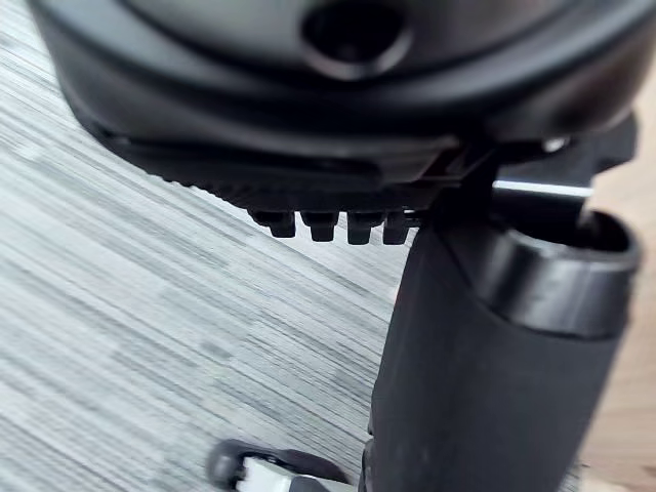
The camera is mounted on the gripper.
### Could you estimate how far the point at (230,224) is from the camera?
0.553 metres

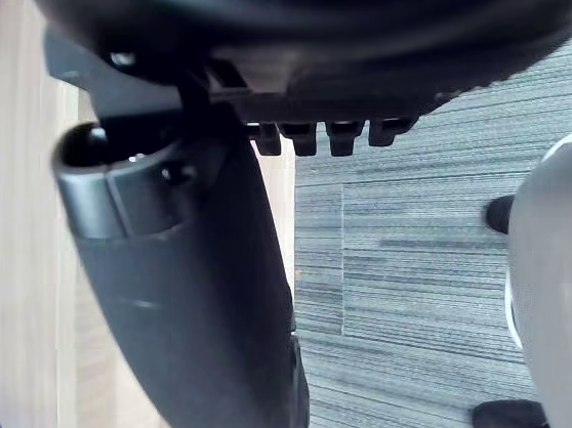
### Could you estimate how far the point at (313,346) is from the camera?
0.664 metres

